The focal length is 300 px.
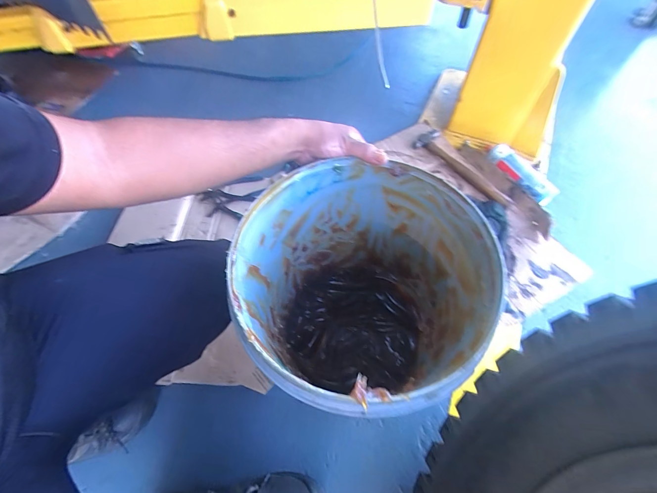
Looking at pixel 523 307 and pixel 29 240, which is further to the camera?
pixel 29 240

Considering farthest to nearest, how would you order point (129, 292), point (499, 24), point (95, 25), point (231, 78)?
point (231, 78) → point (499, 24) → point (95, 25) → point (129, 292)

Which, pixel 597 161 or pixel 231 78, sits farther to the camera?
pixel 231 78

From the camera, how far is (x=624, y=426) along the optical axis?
0.892ft

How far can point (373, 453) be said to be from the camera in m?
0.537

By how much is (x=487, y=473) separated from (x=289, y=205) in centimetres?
41.6

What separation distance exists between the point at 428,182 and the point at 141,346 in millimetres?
456

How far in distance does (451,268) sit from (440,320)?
0.318 feet

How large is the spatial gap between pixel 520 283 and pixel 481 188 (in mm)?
320

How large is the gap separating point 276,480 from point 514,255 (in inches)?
28.38

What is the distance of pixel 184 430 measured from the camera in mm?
576

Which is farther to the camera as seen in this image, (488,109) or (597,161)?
(597,161)

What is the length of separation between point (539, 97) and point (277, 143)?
2.812ft

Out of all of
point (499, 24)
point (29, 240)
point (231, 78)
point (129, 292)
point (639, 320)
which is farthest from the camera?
point (231, 78)

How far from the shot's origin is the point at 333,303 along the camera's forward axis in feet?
2.171

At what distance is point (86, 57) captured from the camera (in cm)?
137.9

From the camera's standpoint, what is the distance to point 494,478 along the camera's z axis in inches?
13.46

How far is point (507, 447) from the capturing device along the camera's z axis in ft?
1.123

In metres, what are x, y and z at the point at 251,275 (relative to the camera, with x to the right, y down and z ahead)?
(-0.101, 0.038, 0.388)

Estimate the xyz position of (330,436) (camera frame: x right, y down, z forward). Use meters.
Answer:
(0.003, 0.358, 0.558)

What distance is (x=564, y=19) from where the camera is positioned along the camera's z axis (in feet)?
2.264

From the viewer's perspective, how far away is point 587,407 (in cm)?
29.5

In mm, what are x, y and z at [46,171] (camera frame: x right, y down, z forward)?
(-238, -63, 250)
